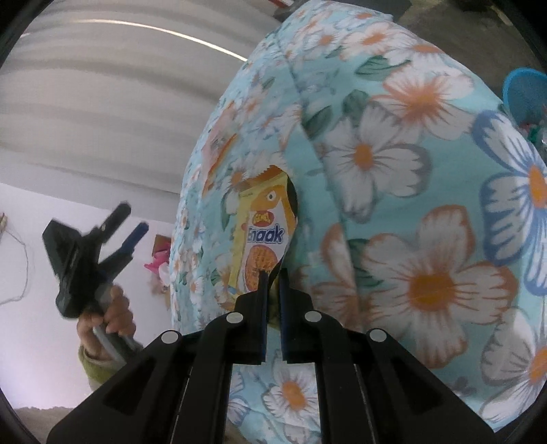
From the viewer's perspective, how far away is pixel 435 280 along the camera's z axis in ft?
0.211

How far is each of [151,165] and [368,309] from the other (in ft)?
4.724

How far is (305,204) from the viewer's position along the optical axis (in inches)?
5.14

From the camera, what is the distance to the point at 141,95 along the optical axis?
0.805 m

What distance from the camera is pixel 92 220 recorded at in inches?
41.14

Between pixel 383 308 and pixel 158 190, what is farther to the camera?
pixel 158 190

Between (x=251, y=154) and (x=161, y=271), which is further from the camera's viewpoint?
(x=161, y=271)

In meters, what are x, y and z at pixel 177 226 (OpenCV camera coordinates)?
(-0.233, 0.003, 0.486)

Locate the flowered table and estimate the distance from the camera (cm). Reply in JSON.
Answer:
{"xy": [427, 219], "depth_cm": 7.2}

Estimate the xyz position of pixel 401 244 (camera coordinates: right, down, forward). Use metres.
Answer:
(0.058, 0.009, 0.081)

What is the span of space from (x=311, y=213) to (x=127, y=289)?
176.9cm

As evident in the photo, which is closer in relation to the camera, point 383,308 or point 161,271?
point 383,308

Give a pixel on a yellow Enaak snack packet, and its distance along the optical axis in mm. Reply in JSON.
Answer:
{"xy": [263, 232], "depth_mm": 138}

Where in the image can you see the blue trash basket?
(523, 92)

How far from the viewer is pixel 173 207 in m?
1.359

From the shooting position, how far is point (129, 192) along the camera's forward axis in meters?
1.180

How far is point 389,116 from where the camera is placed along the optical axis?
0.093 metres

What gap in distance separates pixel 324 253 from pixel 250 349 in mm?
69

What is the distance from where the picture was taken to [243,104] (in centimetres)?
27.3

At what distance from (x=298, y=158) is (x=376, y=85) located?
3.01 inches
